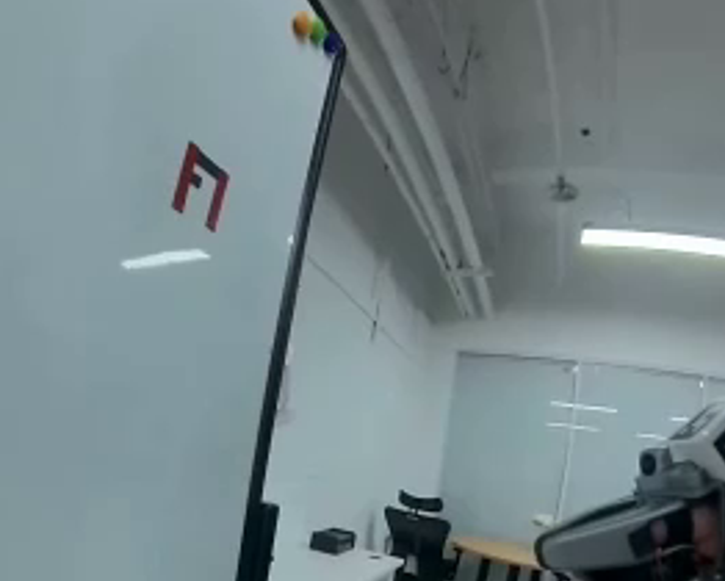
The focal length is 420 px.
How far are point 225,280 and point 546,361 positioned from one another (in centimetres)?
368.6

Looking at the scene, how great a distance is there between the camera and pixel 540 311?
377.0 centimetres

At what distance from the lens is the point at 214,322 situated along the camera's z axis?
0.329m

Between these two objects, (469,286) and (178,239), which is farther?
(469,286)

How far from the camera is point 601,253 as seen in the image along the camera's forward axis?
389.2 centimetres

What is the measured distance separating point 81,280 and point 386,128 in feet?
6.869

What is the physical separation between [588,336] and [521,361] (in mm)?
653

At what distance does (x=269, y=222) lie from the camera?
41.0cm

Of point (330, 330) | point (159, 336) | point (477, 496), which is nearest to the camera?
point (159, 336)

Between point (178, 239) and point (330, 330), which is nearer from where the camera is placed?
point (178, 239)

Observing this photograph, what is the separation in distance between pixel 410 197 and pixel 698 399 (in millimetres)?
2951

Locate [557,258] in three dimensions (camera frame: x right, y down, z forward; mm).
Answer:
(1649, -334, 3610)

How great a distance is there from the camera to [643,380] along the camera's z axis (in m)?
3.306

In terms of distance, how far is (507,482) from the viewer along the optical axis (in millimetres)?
3151

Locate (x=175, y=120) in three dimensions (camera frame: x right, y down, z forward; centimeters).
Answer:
(-13.1, -13.3, 30.4)

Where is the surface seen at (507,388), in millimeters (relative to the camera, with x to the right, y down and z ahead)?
(1266, 787, 3505)

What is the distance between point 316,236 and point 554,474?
266.6 centimetres

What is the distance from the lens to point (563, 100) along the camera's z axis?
115.89 inches

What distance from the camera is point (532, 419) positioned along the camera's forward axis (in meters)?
3.359

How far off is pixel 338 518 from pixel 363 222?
6.282 feet

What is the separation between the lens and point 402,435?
3247 millimetres

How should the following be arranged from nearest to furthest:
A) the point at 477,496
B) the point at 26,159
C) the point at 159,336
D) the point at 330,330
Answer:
1. the point at 26,159
2. the point at 159,336
3. the point at 330,330
4. the point at 477,496

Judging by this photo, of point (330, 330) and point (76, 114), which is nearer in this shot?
point (76, 114)
